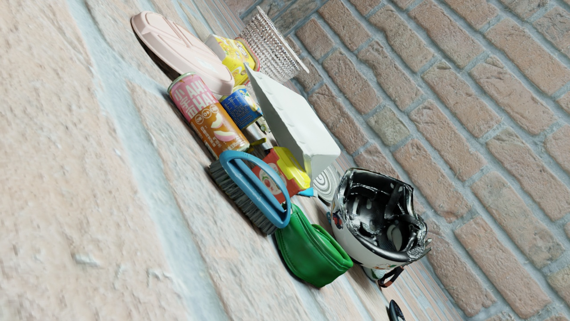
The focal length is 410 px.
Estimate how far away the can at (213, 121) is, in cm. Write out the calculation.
Edge pixels: (183, 74), (241, 151)
Actual size across the view ~ 15.1 cm
Apparent size = sqrt((241 - 183)**2 + (151 - 74)**2) = 96 px
Distance from the camera = focal length * actual size / apparent size = 410 * 15.1 / 96 = 64.5 cm
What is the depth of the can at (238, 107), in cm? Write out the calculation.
Edge pixels: (233, 88), (257, 120)
Actual size across the view ~ 9.0 cm
Apparent size = sqrt((257 - 233)**2 + (120 - 88)**2) = 40 px
Distance from the camera = focal length * actual size / apparent size = 410 * 9.0 / 40 = 92.2 cm
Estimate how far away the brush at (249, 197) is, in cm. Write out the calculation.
Edge pixels: (222, 152), (288, 223)
Actual size across the view ~ 14.0 cm
Apparent size = sqrt((288 - 222)**2 + (223 - 152)**2) = 97 px
Distance from the camera = focal length * actual size / apparent size = 410 * 14.0 / 97 = 59.2 cm
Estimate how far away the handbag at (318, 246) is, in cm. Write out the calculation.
Edge pixels: (291, 204), (352, 266)
Actual size across the view ~ 13.8 cm
Apparent size = sqrt((352 - 291)**2 + (266 - 204)**2) = 87 px
Distance from the camera = focal length * actual size / apparent size = 410 * 13.8 / 87 = 65.0 cm
